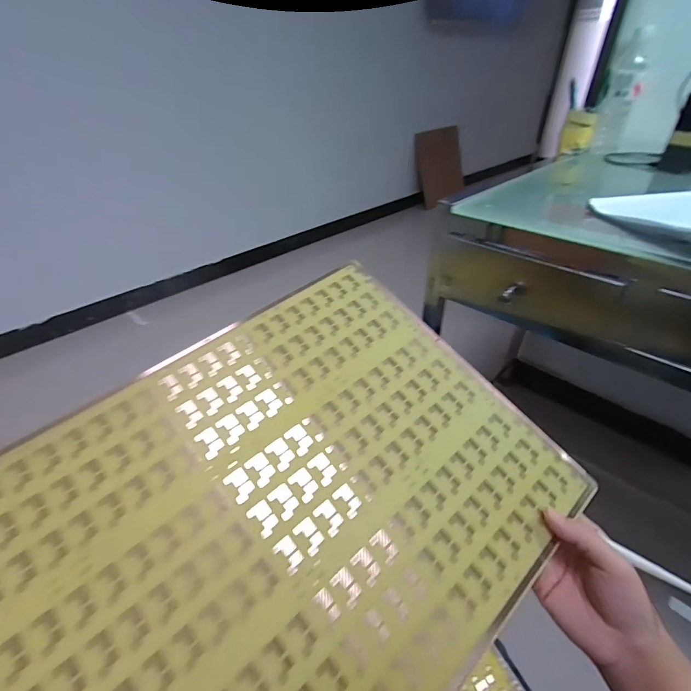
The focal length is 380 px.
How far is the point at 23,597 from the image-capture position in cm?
24.0

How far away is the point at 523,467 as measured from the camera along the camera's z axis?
0.330 meters

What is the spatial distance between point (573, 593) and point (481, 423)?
0.473 feet

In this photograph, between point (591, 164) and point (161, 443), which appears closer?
point (161, 443)

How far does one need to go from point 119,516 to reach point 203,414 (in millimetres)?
91

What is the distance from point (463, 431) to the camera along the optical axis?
34.0cm

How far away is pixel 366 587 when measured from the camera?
271 millimetres

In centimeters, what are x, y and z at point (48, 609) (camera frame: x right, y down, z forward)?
(-18.8, 16.7, 23.9)

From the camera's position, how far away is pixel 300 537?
280 millimetres

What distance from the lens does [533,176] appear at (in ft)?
2.381

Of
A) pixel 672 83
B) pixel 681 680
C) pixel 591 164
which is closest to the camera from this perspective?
pixel 681 680

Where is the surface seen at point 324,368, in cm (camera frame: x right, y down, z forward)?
(-2.0, 2.2, 35.5)

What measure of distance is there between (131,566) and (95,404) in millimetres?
131

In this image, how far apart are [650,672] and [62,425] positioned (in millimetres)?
464

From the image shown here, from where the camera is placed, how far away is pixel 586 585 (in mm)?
292

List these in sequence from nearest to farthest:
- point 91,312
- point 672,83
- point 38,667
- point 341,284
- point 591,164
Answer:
point 38,667 → point 341,284 → point 672,83 → point 591,164 → point 91,312

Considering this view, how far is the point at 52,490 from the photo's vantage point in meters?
0.274

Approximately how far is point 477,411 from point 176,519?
267 mm

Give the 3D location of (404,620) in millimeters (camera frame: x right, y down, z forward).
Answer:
(42, 195, 268)

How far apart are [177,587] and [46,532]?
0.325 feet

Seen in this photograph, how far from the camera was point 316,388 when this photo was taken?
34.3 centimetres

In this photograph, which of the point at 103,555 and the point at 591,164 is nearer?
the point at 103,555

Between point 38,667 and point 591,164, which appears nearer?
point 38,667
